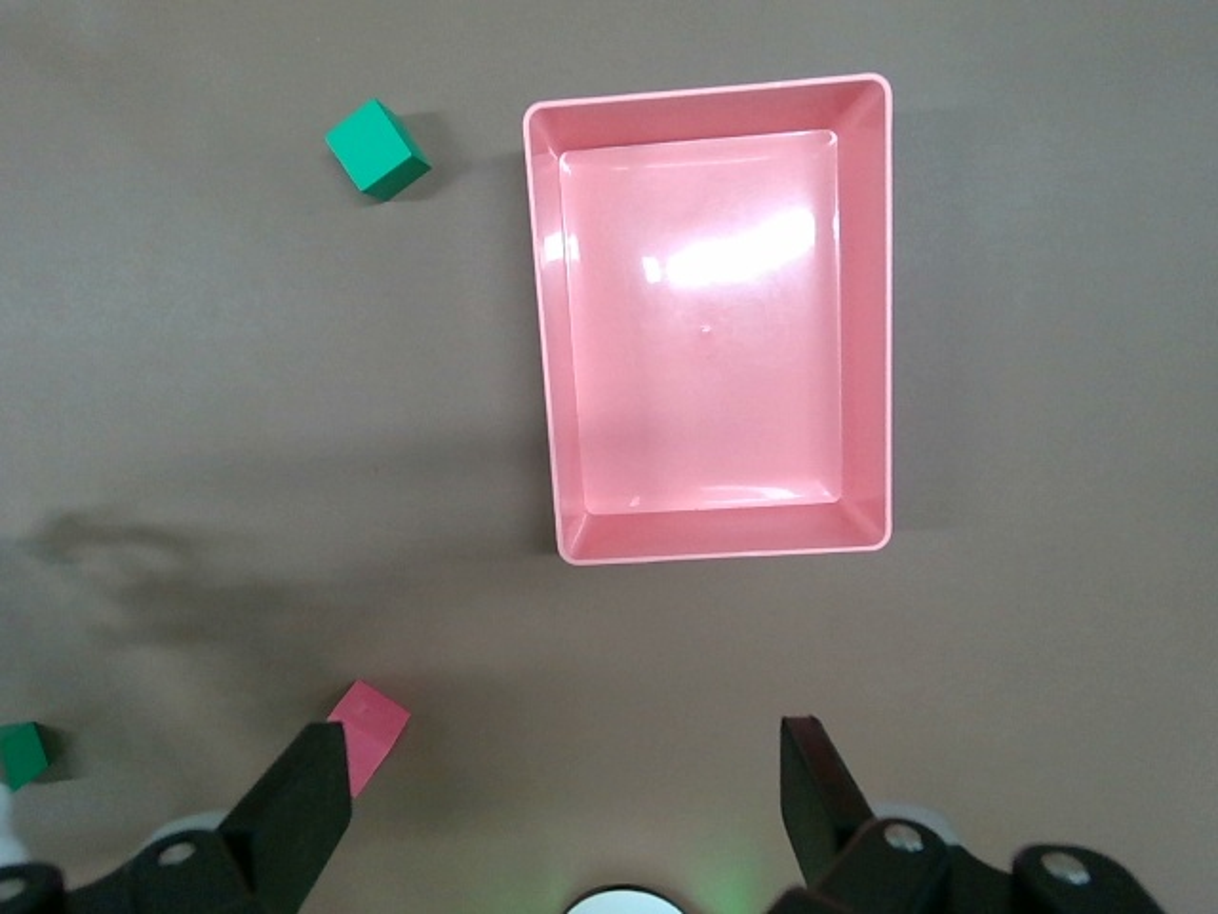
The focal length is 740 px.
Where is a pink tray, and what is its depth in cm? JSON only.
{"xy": [712, 223], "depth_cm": 58.2}
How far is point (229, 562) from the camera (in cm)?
67.1
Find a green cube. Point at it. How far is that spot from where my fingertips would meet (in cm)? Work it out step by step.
Where the fingertips would meet: at (565, 728), depth: about 16.4 cm
Green cube: at (383, 160), depth: about 53.8 cm
Ahead = object depth - fingertip depth = 53.8 - 16.4 = 37.4 cm
Right of the fingertips: about -15.8 cm
Down from the fingertips: about -27.9 cm
Straight-line distance = sqrt(ahead^2 + right^2 + down^2) = sqrt(37.4^2 + (-15.8)^2 + (-27.9)^2) = 49.3 cm
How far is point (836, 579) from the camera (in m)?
0.638
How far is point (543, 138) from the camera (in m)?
0.522
